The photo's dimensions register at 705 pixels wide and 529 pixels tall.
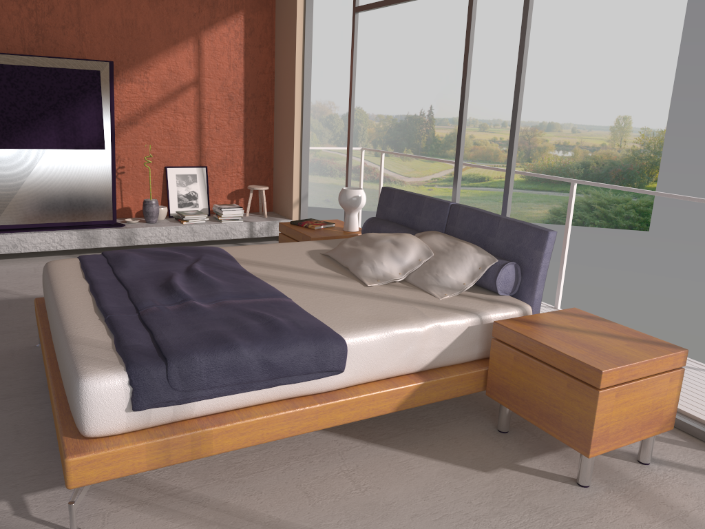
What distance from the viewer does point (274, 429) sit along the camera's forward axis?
249 cm

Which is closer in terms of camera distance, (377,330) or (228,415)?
(228,415)

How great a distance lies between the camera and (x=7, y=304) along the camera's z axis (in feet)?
14.8

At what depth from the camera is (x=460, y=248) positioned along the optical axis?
346cm

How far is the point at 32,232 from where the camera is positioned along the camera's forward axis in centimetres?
567

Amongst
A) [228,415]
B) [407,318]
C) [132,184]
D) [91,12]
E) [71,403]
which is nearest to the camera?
[71,403]

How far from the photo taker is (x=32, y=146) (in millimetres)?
5586

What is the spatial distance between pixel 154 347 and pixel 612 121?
73.4ft

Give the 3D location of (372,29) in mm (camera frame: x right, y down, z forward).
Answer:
(744, -8587, 22365)

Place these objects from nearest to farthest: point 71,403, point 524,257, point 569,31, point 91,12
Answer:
point 71,403 → point 524,257 → point 91,12 → point 569,31

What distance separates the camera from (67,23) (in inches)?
231

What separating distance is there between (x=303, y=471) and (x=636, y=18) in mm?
22642

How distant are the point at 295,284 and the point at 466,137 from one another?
20440 mm

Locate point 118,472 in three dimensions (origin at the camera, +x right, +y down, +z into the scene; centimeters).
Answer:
(-84, 75, 221)

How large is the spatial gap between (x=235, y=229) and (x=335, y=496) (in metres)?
4.49

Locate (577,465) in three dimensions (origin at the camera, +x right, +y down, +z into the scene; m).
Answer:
(1.02, 0.91, 2.76)

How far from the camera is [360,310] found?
117 inches

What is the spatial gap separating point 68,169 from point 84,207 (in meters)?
0.38

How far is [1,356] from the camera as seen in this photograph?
3626mm

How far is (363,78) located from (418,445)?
21.4 m

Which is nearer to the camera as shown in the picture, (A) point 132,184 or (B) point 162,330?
(B) point 162,330

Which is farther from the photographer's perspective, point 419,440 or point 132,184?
point 132,184

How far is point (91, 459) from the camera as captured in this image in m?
2.14
